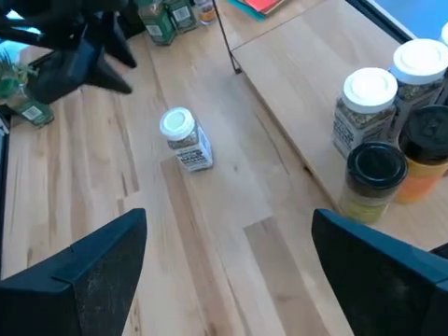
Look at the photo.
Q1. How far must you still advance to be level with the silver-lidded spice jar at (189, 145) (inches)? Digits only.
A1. 11.5

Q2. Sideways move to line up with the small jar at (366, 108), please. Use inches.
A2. right by 5.4

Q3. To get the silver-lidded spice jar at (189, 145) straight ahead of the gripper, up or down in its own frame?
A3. down

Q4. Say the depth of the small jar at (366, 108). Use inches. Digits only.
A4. 10.7

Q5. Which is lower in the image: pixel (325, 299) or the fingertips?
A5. pixel (325, 299)

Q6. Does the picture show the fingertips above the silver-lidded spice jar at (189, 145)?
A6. no

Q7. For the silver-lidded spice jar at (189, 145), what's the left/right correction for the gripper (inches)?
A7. left by 1.1

